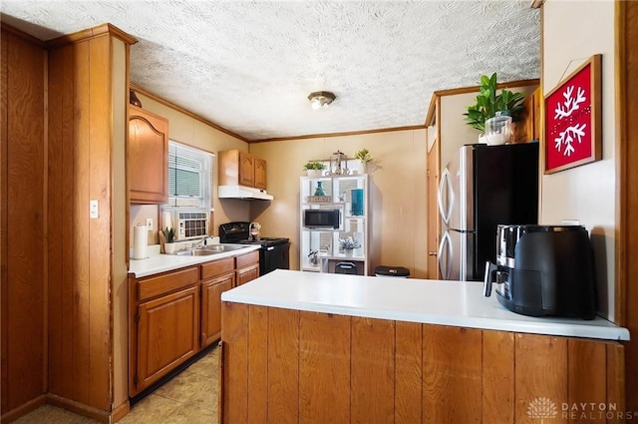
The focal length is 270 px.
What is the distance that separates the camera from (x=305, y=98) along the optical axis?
109 inches

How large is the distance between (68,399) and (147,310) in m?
0.74

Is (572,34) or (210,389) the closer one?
(572,34)

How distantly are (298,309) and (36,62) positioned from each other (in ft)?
7.91

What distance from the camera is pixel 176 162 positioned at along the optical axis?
10.1 ft

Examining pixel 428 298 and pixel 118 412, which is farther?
pixel 118 412

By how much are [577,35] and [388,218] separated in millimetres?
2927

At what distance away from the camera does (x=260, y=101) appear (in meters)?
2.85

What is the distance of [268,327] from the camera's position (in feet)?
3.95

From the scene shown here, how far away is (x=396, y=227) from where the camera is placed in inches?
154

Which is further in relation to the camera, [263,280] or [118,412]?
[118,412]

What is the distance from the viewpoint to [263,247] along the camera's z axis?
3523 mm

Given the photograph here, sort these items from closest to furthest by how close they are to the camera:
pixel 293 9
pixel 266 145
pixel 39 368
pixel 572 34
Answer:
pixel 572 34 < pixel 293 9 < pixel 39 368 < pixel 266 145

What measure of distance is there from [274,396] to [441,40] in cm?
234

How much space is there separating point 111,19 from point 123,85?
36 centimetres

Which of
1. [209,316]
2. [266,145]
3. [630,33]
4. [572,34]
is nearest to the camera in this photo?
[630,33]

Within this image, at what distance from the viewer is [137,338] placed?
184 centimetres

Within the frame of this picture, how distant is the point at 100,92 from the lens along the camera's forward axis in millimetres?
1729

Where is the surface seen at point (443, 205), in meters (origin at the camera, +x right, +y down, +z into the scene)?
(1.01, -0.06, 2.20)

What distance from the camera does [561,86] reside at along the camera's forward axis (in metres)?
1.22

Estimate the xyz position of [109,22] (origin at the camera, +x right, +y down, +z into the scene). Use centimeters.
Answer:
(-129, -116, 166)

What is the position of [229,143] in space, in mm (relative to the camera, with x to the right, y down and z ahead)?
(-1320, -1018, 3988)

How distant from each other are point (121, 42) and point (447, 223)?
2.63 meters
